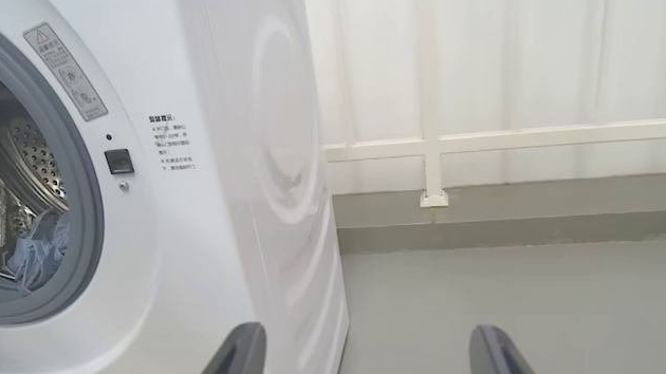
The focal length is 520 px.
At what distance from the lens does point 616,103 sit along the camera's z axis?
1337 mm

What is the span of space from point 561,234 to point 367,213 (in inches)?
19.89

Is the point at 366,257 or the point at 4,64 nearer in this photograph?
the point at 4,64

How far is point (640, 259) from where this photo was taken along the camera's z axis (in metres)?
1.15

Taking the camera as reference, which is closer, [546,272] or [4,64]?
[4,64]

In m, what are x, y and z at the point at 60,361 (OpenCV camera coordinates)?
(-0.321, 0.202, 0.589)

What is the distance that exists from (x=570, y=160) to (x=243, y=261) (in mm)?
1206

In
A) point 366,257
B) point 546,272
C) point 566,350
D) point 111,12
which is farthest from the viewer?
point 366,257

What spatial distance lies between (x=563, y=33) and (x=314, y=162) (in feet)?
2.78

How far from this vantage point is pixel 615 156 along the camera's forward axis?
1.42 metres

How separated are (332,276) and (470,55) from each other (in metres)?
0.79

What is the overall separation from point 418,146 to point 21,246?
100.4 cm

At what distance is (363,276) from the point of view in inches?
49.89

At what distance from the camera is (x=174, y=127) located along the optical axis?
1.494 feet

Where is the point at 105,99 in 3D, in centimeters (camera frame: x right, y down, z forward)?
(-19.7, -7.3, 47.8)

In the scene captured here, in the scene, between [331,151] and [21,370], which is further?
[331,151]

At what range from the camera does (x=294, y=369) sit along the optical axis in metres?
0.62

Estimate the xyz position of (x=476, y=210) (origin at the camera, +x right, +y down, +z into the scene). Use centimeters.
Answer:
(37.0, 6.0, 136.4)

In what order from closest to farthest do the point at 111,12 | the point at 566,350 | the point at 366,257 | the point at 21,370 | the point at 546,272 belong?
the point at 111,12
the point at 21,370
the point at 566,350
the point at 546,272
the point at 366,257

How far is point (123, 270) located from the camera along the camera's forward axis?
535 mm

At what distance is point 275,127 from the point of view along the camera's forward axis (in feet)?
2.09

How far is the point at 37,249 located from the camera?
616 millimetres

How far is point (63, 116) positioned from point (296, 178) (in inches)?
11.78
